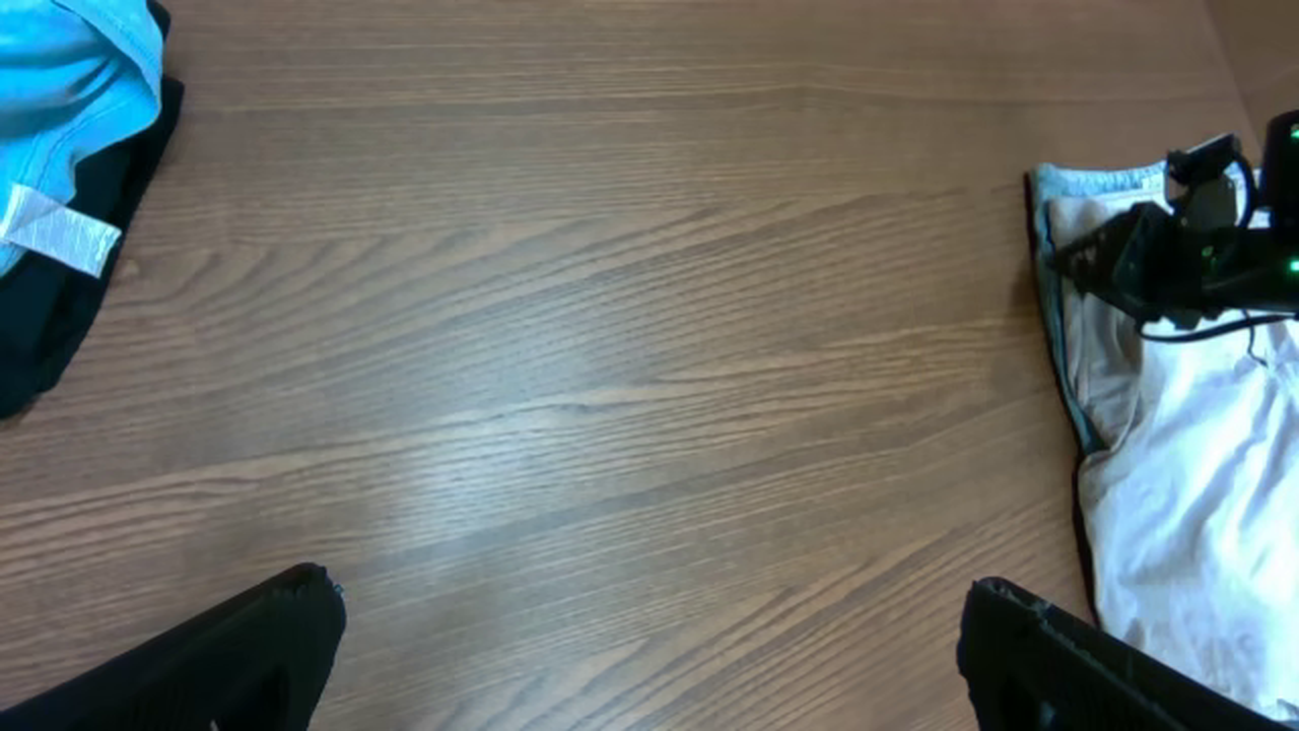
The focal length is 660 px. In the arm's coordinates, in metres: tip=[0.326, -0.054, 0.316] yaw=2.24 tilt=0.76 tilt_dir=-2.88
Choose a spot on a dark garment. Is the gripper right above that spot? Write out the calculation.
Dark garment: pixel (51, 295)
Going straight down, the gripper lands at: (455, 541)
Gap right in the image ≈ -0.199 m
Gap up in the image ≈ 0.114 m
Image right, in the arm's axes = (cos(yaw), sin(yaw)) = (cos(2.24), sin(2.24)) = (-0.620, 0.784)
Image up, in the arm's axes = (-sin(yaw), cos(yaw)) = (-0.784, -0.620)
Move = gap right * image right + gap up * image up = -0.199 * (-0.620, 0.784) + 0.114 * (-0.784, -0.620) = (0.034, -0.227) m
New position = tip + move = (0.326, -0.054) + (0.034, -0.227) = (0.360, -0.281) m
Length of the move = sqrt(0.034^2 + (-0.227)^2) = 0.230 m
Lined up (within 0.02 m)? 0.230 >= 0.02, so no
